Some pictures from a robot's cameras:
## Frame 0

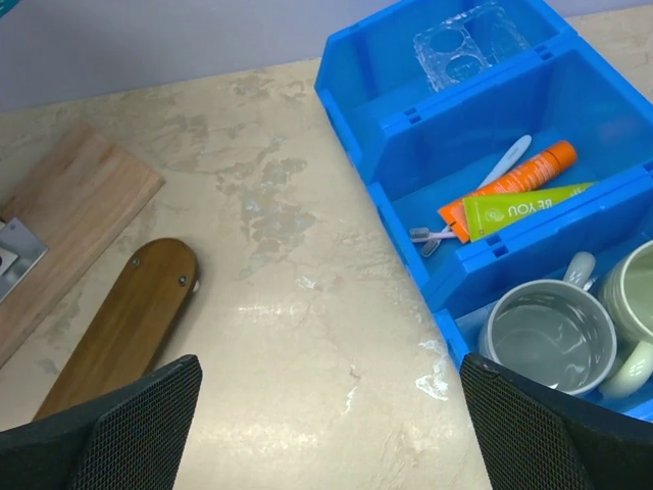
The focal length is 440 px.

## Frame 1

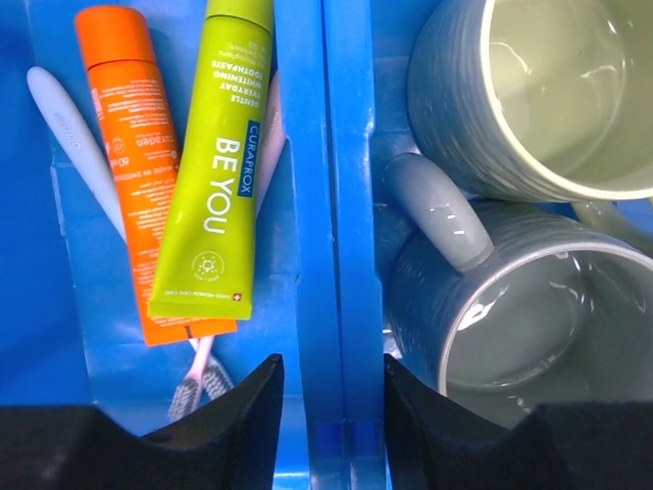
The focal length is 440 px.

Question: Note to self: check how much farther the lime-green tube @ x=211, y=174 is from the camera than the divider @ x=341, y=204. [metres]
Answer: 0.08 m

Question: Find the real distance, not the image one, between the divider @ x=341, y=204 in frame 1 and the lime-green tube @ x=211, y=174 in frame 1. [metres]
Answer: 0.10 m

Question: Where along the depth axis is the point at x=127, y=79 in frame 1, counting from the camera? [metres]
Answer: 0.19 m

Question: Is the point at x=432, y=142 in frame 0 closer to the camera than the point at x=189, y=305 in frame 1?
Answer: Nope

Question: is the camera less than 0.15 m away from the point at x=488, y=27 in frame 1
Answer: Yep

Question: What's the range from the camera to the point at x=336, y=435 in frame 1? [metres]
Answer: 0.12 m

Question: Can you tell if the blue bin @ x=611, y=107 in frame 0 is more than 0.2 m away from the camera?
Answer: Yep

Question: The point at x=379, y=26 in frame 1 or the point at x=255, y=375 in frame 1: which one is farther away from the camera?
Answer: The point at x=379, y=26 in frame 1

